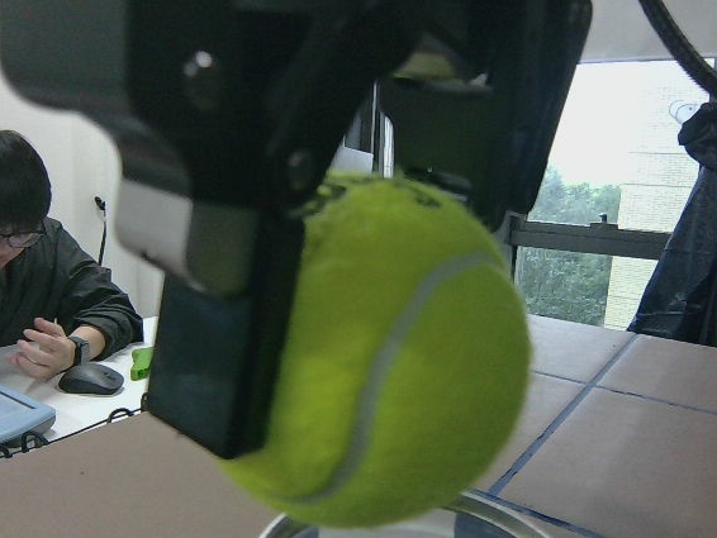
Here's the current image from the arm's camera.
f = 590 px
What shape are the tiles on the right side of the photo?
The tiles look rectangular, with straight edges.

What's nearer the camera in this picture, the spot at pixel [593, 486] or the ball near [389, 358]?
the ball near [389, 358]

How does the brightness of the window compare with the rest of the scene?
Much brighter, partly washed out

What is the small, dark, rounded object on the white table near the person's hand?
A computer mouse

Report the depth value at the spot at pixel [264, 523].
48.9 cm

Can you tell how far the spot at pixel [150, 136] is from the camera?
8.7 cm

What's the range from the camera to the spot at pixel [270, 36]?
9.6 cm

